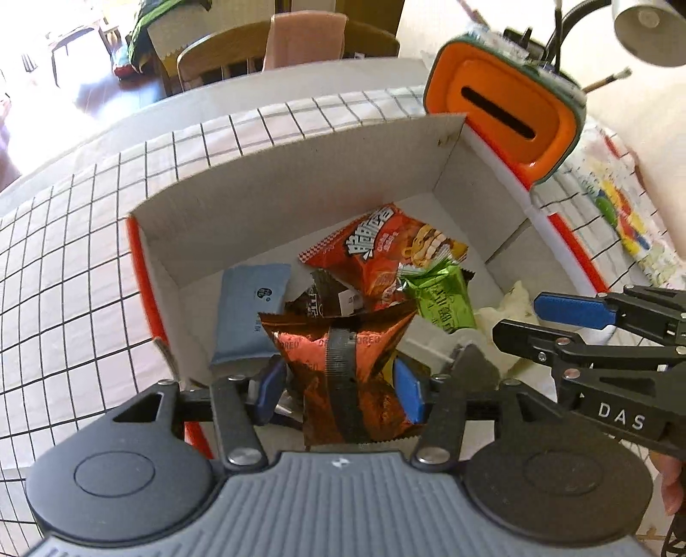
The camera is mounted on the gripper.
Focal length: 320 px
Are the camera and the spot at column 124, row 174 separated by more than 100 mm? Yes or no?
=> yes
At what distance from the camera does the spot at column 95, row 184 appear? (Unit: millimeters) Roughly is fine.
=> ~297 mm
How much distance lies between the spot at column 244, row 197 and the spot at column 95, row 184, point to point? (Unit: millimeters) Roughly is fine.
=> ~256 mm
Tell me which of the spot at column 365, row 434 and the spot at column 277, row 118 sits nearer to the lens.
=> the spot at column 365, row 434
